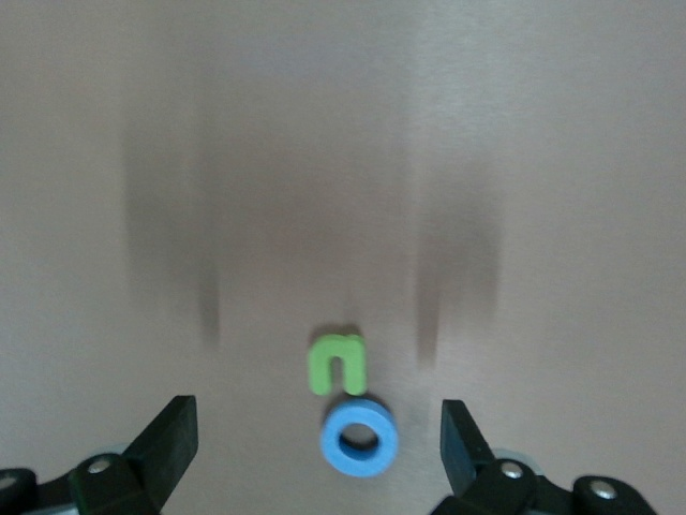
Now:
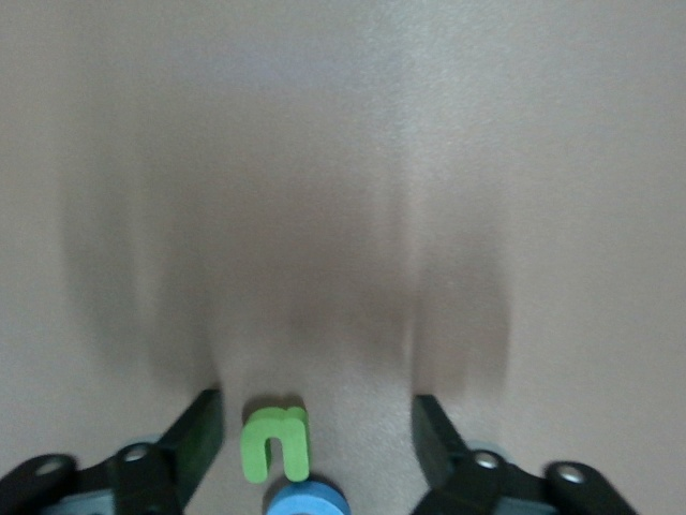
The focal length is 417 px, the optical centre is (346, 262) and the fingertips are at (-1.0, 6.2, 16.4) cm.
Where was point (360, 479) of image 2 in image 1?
[406, 399]
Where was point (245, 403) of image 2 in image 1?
[311, 330]
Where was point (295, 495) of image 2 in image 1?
[352, 407]
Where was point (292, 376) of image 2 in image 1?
[351, 308]
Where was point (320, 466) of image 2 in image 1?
[373, 385]
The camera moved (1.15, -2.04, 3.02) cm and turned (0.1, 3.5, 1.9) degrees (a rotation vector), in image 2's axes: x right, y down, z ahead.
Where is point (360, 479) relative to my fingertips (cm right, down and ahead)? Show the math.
Same point in image 1: (406, 399)
Lens distortion: small
With the camera's turn undone = (406, 399) rotated by (-0.1, -3.5, -1.9) degrees = (385, 397)
Disparity in y = 397 − 479 = -82 px
Pixels from centre = 397 − 262 = 135 px
Depth = (focal length × move down − pixels from centre × move ahead) / disparity = (417 × (-2.04) − 135 × 3.02) / (-82) = (-850.68 − 407.7) / (-82) = -1258.38 / (-82) = 15.3 cm
Right of the camera = (x − centre x) × depth / focal length = (360 − 346) × 15.3 / 417 = 0.5 cm
Down from the camera = (y − centre y) × depth / focal length = (479 − 262) × 15.3 / 417 = 8.0 cm
From the fingertips = (right, down, depth) − fingertips = (0.5, 8.0, 15.3) − (-1.0, 6.2, 16.4) = (1.5, 1.8, -1.1) cm
Between the fingers? maybe
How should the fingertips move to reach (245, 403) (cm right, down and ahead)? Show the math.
Same point in image 1: (311, 330)
Lens distortion: small
With the camera's turn undone = (311, 330) rotated by (-0.1, -3.5, -1.9) degrees = (287, 333)
Disparity in y = 333 − 403 = -70 px
Pixels from centre = 333 − 262 = 71 px
Depth = (focal length × move down − pixels from centre × move ahead) / disparity = (417 × (-2.04) − 71 × 3.02) / (-70) = (-850.68 − 214.42) / (-70) = -1065.1 / (-70) = 15.2 cm
Right of the camera = (x − centre x) × depth / focal length = (245 − 346) × 15.2 / 417 = -3.7 cm
Down from the camera = (y − centre y) × depth / focal length = (403 − 262) × 15.2 / 417 = 5.1 cm
From the fingertips = (right, down, depth) − fingertips = (-3.7, 5.1, 15.2) − (-1.0, 6.2, 16.4) = (-2.7, -1.1, -1.2) cm
Between the fingers? maybe
